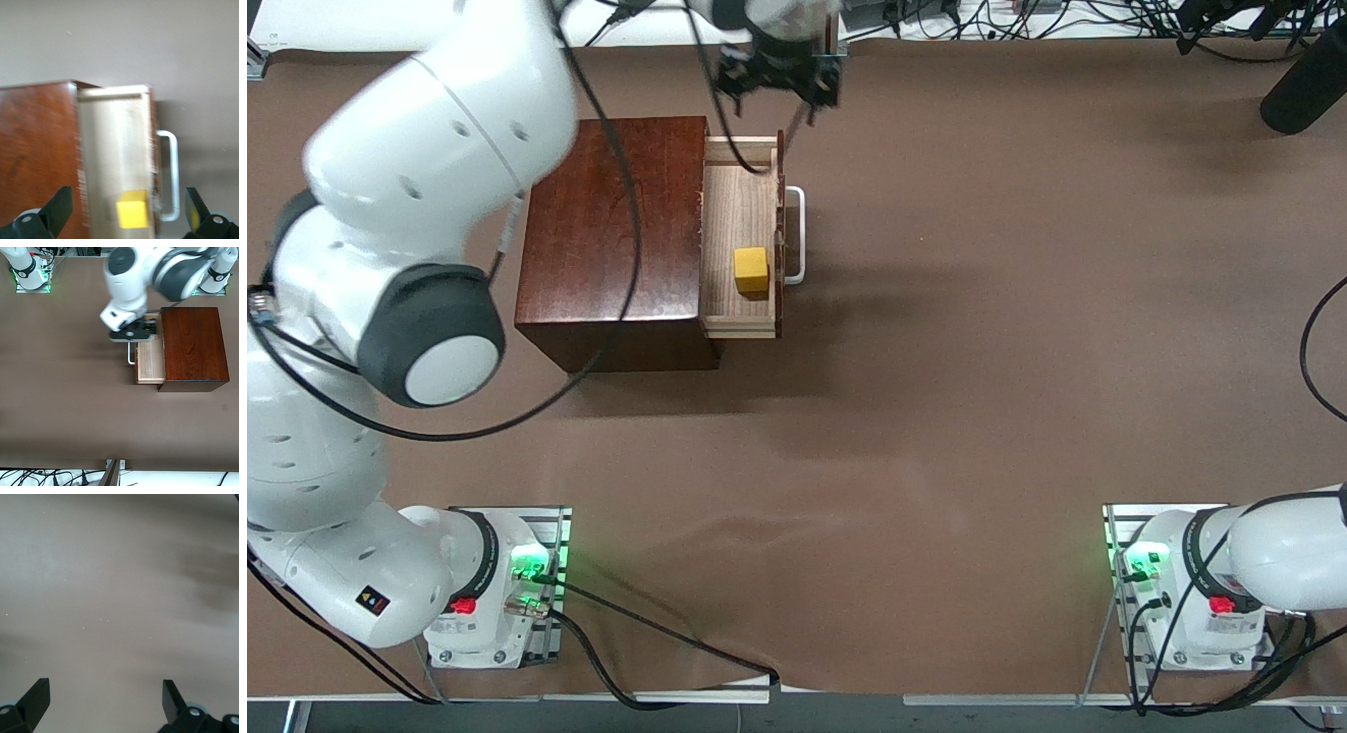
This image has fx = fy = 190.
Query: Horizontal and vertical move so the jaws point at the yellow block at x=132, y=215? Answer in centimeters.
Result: The offset is 0.0 cm to the right and 12.2 cm down.
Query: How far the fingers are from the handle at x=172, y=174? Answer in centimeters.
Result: 35.5 cm from the fingertips.
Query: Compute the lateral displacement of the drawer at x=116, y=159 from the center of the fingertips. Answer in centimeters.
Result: It comes to 3.3 cm to the left.
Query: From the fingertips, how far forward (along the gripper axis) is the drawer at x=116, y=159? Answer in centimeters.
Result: Something like 21.3 cm.
